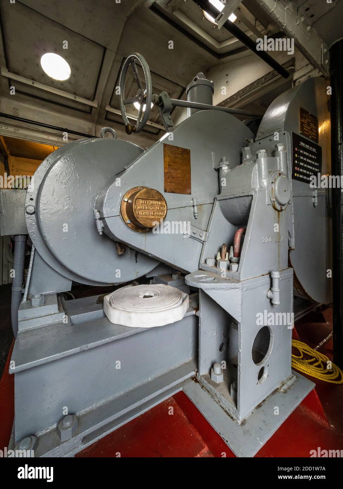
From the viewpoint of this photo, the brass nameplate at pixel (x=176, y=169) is 43 inches away.
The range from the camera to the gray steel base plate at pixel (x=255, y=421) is 38 inches.
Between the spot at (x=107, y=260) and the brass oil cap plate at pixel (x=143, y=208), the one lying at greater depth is the spot at (x=107, y=260).
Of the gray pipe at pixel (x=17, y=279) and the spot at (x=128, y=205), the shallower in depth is the spot at (x=128, y=205).
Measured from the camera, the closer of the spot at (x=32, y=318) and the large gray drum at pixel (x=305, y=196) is the spot at (x=32, y=318).
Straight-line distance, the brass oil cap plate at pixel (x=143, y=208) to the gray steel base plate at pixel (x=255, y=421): 38 inches.
